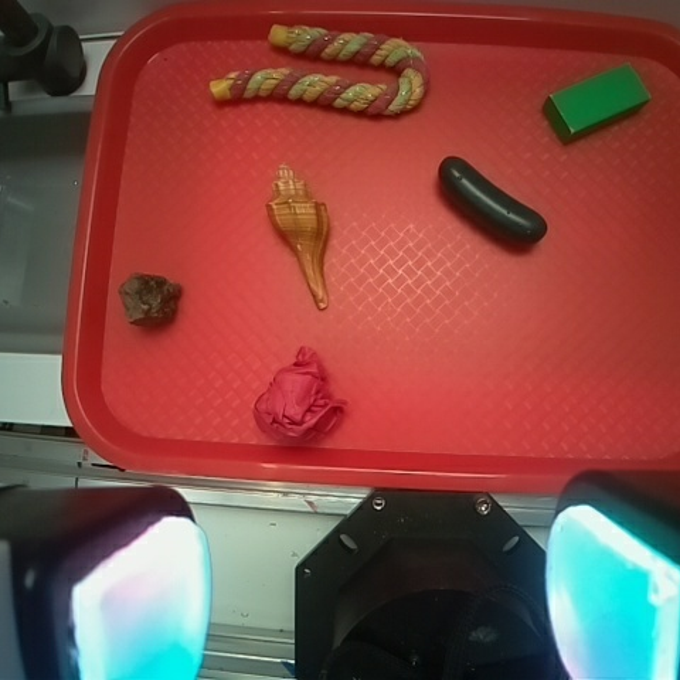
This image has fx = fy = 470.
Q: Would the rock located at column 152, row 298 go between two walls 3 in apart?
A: yes
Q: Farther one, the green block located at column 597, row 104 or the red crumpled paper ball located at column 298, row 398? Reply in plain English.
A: Given the green block located at column 597, row 104 and the red crumpled paper ball located at column 298, row 398, the farther one from the lens is the green block.
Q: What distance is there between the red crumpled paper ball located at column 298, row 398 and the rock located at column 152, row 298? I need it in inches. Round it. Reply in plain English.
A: The vector from the red crumpled paper ball located at column 298, row 398 to the rock located at column 152, row 298 has a length of 4 in.
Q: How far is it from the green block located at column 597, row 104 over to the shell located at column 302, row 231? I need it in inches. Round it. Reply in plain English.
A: The estimated distance from the shell located at column 302, row 231 to the green block located at column 597, row 104 is 8 in.
